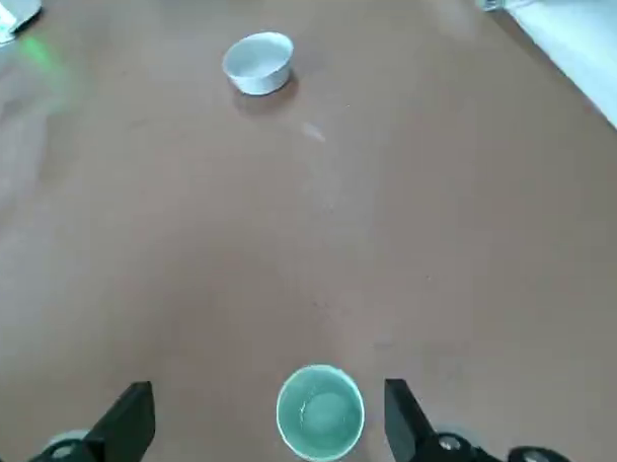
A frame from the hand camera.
the cup left-right relation to gripper: right
gripper advance to level with the cup (centimeters): 22.3
